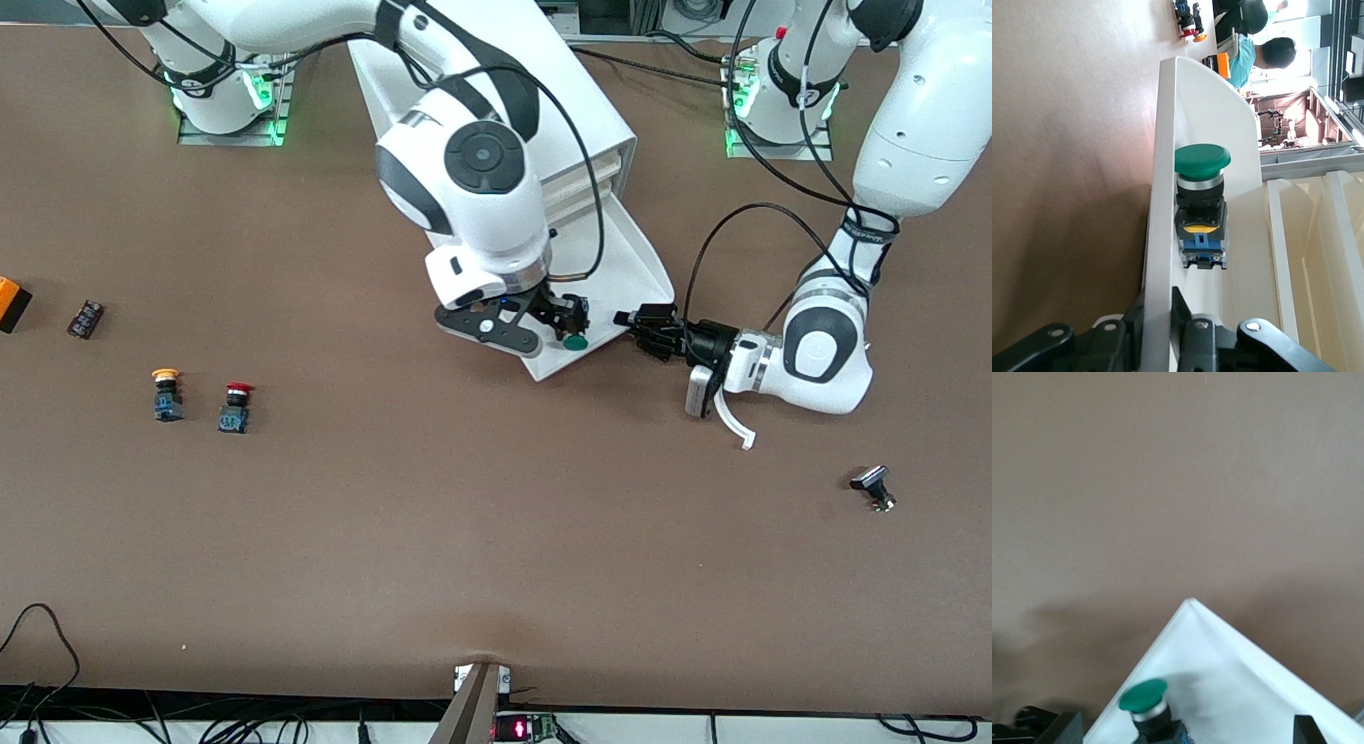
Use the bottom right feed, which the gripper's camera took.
**Question:** how far do I still have to push forward to be even with the green-capped button at x=1153, y=720
**Answer:** 3.6 inches

**Question:** Compared with the jaws, is the green-capped button at x=1153, y=720 on the left or the right?
**Answer:** left

